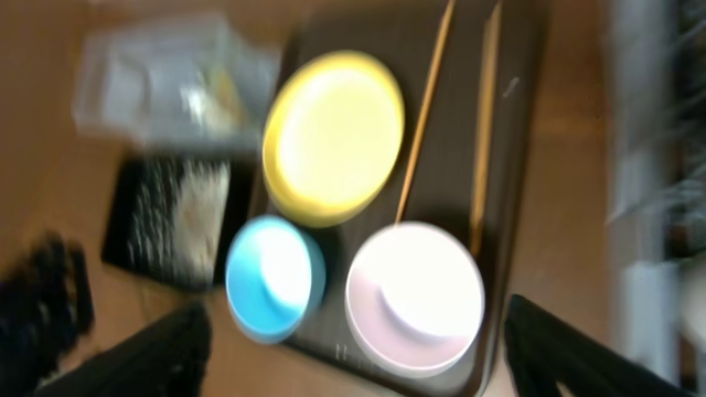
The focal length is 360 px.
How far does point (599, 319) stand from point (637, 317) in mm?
62

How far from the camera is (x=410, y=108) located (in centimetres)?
37.2

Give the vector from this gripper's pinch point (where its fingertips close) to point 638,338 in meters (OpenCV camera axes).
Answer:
(0.173, 0.050, 0.117)

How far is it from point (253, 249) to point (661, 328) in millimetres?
354

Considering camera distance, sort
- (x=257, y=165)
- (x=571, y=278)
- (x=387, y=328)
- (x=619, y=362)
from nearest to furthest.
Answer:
1. (x=619, y=362)
2. (x=571, y=278)
3. (x=387, y=328)
4. (x=257, y=165)

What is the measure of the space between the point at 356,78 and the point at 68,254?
344mm

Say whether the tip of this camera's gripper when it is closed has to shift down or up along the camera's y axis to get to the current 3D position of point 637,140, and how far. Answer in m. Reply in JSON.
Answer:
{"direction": "up", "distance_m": 0.071}

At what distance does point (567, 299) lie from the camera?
28.3cm

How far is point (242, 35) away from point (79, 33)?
557 mm

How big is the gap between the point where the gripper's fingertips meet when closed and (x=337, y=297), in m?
0.296

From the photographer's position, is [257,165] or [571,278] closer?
[571,278]

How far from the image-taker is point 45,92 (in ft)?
2.585

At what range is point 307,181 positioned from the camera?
0.423 meters

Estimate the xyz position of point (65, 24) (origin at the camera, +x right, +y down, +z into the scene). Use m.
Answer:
(-0.643, -0.390, 0.803)

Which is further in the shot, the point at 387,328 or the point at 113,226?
the point at 113,226

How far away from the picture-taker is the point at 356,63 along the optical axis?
394mm

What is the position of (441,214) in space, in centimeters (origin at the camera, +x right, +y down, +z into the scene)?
(8.8, 1.7, 34.1)

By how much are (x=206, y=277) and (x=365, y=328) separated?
258mm

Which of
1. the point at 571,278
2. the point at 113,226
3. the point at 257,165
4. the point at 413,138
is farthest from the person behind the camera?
the point at 113,226

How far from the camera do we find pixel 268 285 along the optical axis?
428mm

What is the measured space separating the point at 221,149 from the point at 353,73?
0.226 metres

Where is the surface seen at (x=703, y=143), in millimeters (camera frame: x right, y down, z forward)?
(244, -37, 245)

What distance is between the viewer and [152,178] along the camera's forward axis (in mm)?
579

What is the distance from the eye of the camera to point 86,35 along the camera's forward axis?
2.610 feet

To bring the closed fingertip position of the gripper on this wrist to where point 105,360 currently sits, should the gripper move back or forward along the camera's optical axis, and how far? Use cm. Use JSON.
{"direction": "back", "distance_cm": 3.2}

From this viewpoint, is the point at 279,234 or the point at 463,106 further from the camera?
the point at 279,234

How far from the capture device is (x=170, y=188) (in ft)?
1.812
